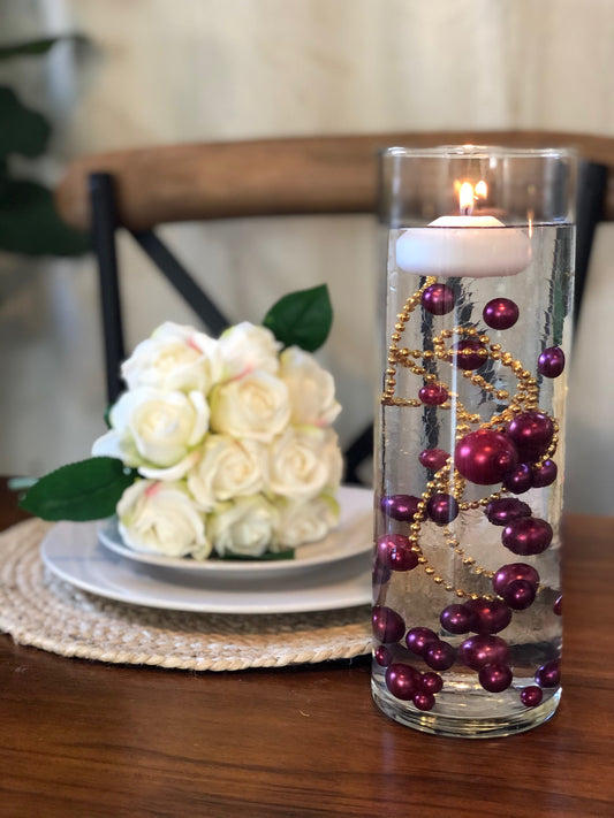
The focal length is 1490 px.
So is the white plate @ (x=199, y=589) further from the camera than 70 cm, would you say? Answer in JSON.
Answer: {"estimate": true}
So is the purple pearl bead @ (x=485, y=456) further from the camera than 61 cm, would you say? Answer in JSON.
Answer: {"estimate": true}
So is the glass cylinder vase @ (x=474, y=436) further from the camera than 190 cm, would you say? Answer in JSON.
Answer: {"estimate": false}
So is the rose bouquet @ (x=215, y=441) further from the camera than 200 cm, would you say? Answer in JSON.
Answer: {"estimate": false}
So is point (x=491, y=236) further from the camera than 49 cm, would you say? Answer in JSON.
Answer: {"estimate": true}
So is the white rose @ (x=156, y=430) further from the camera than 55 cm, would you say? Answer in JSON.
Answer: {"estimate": true}
